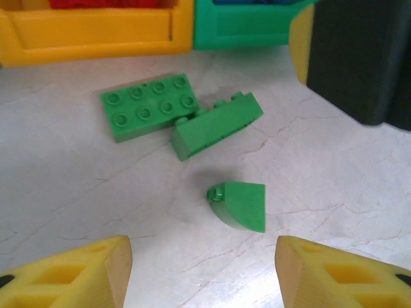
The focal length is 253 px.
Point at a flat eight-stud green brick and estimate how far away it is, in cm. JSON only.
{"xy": [149, 107], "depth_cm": 17.4}
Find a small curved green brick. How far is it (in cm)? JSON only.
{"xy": [241, 205], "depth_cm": 16.3}
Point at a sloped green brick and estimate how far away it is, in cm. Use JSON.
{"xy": [217, 125], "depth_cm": 17.1}
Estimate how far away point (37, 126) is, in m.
0.17
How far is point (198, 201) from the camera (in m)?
0.19
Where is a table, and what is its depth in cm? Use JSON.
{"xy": [77, 192], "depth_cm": 16.8}
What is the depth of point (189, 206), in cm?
18.5
